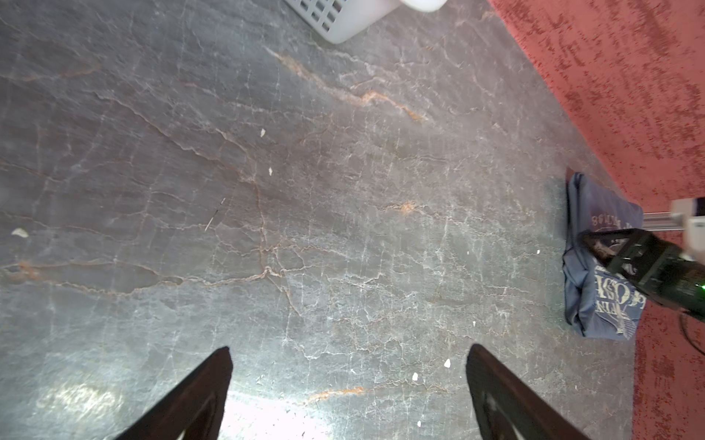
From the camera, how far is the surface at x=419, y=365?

26.1 cm

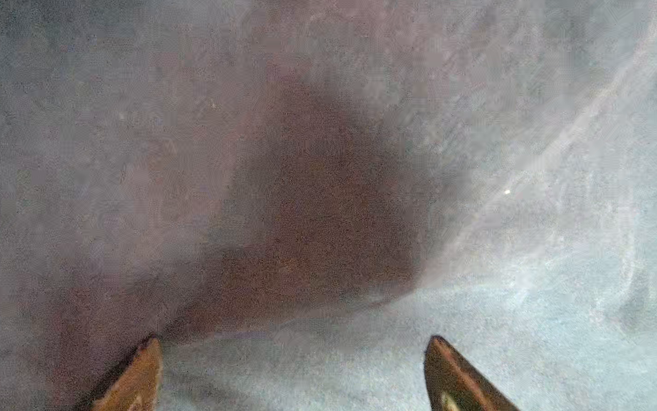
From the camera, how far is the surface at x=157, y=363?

9.3 cm

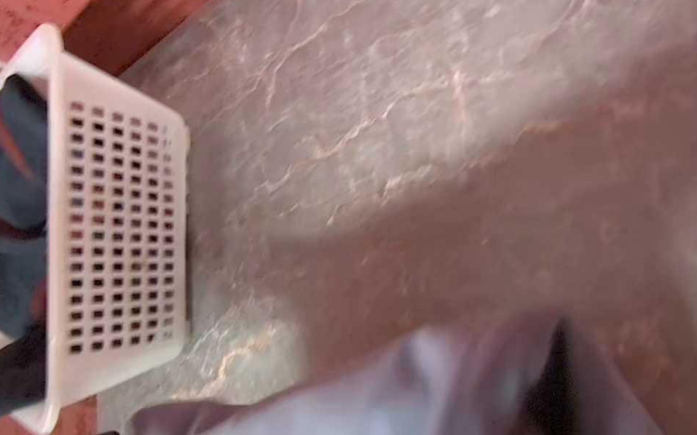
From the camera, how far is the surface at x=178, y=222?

44.2 cm

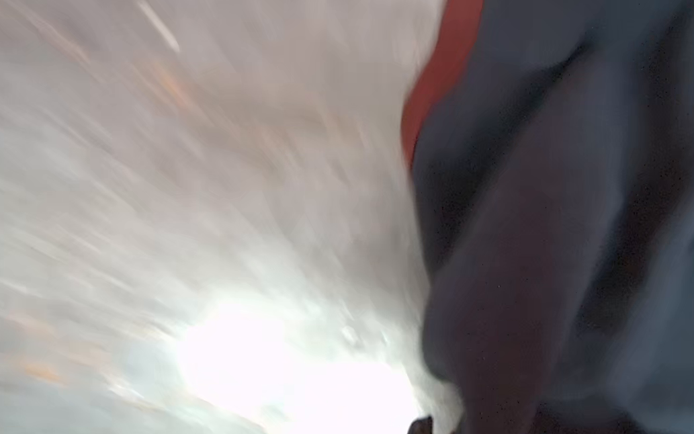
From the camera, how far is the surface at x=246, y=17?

17.6 cm

